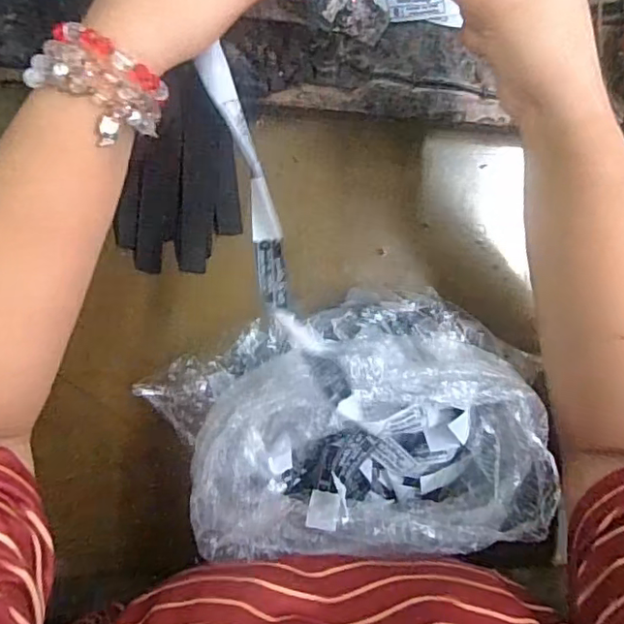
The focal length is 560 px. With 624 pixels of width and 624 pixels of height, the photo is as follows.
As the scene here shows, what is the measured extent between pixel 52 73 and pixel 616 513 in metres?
0.36

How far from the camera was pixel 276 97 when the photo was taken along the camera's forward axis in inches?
14.60

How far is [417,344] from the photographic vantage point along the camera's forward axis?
360 millimetres

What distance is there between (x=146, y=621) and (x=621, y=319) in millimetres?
294

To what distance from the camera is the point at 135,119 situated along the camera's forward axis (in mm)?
264

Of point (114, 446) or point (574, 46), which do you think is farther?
point (114, 446)

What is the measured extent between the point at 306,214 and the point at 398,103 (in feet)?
0.33

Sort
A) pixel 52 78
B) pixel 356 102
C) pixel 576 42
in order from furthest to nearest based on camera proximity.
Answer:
pixel 356 102, pixel 576 42, pixel 52 78

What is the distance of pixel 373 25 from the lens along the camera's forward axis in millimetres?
330

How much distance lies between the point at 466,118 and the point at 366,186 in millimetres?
84

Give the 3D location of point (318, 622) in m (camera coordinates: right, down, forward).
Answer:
(0.003, 0.160, 0.291)

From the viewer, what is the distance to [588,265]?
0.999 ft

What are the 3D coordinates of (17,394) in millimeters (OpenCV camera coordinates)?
(-160, 45, 307)

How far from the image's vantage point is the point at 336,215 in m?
0.41

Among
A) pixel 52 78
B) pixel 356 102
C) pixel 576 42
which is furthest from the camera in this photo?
pixel 356 102

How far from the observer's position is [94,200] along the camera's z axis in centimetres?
27.5

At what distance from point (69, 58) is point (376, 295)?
228 mm

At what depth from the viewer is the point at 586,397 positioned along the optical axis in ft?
1.08

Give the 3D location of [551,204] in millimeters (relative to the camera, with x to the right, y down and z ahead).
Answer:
(133, -60, 308)

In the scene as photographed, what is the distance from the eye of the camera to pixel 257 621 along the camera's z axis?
28.6 cm

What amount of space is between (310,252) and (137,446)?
18.6 centimetres

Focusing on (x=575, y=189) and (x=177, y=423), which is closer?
(x=575, y=189)
